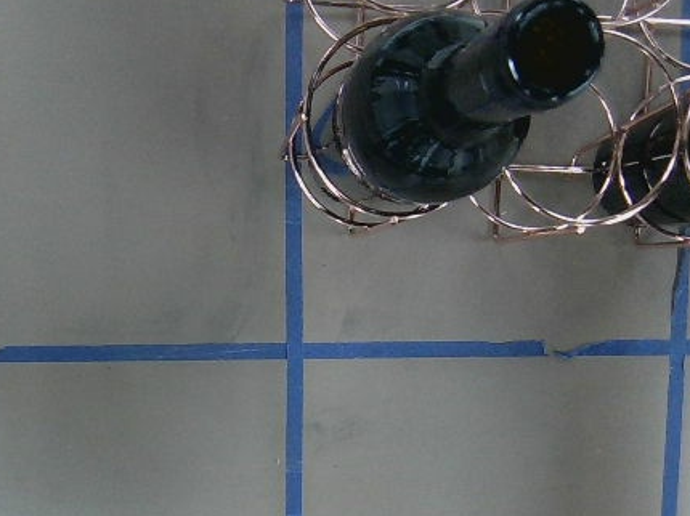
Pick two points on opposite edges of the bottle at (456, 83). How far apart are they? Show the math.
Actual size ~ 6.4 cm
Opposite edges: (395, 22), (519, 146)
Size in the image = sqrt((519 - 395)**2 + (146 - 22)**2) = 175 px
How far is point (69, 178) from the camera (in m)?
0.43
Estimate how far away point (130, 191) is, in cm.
43.6
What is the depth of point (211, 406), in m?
0.45
